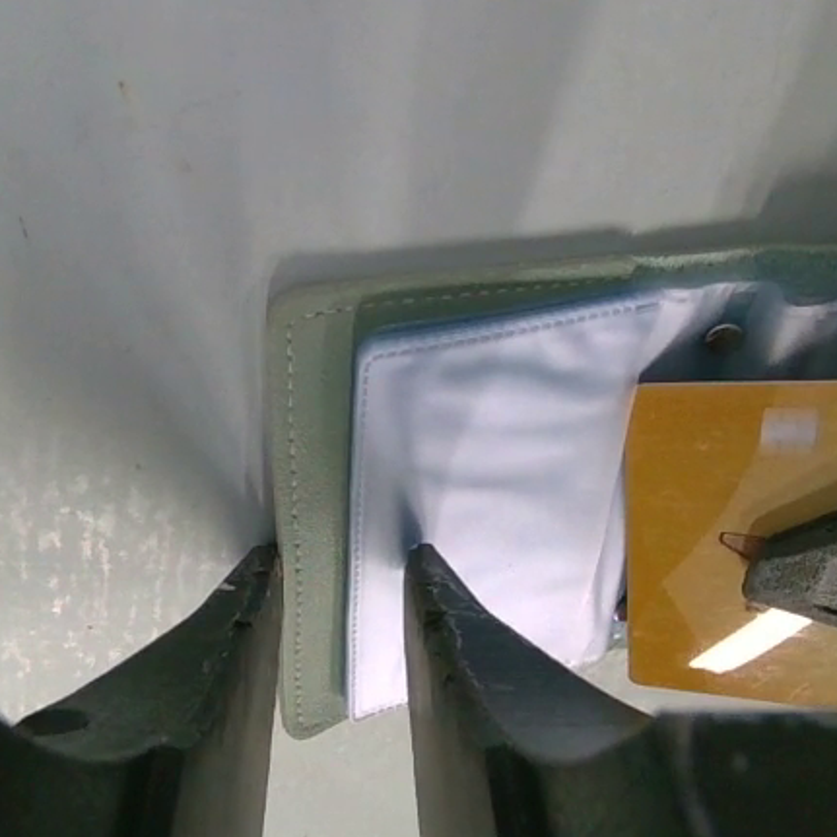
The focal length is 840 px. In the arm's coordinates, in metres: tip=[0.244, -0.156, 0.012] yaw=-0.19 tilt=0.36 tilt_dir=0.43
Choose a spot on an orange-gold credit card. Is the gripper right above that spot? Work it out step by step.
Orange-gold credit card: pixel (754, 455)
Going straight down, the gripper lands at: (338, 553)
Error right in the image: about 0.075 m
Error up in the image: about 0.014 m
Image right, in the arm's axes = (cos(yaw), sin(yaw)) = (cos(-0.19), sin(-0.19)) = (0.982, -0.189)
Image up, in the arm's axes = (-sin(yaw), cos(yaw)) = (0.189, 0.982)
Move = error right * image right + error up * image up = 0.075 * (0.982, -0.189) + 0.014 * (0.189, 0.982) = (0.076, 0.000) m
Target = tip + move = (0.244, -0.156) + (0.076, 0.000) = (0.320, -0.156) m
Distance to move = sqrt(0.076^2 + 0.000^2) = 0.076 m
Lined up (within 0.02 m)? 0.076 >= 0.02, so no
